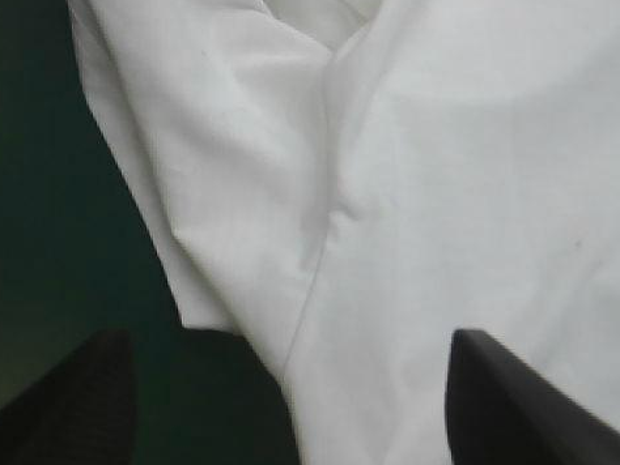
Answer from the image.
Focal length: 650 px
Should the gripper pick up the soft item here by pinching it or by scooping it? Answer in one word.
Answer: Pinching
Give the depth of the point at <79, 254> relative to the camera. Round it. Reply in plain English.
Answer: 26 cm from the camera.
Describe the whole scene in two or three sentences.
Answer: A piece of white fabric with soft folds and creases covers most of the view, lying against a dark green background. Two dark, blurry shapes, probably the gripper's fingers, poke in from the bottom left and bottom right.
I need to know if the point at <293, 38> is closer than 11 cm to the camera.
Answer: nope
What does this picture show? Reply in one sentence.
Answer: It shows a close view of creased white cloth on a dark green surface, with two dark gripper fingers at the lower edge.
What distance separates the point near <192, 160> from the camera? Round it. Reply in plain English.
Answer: It's 23 cm away.
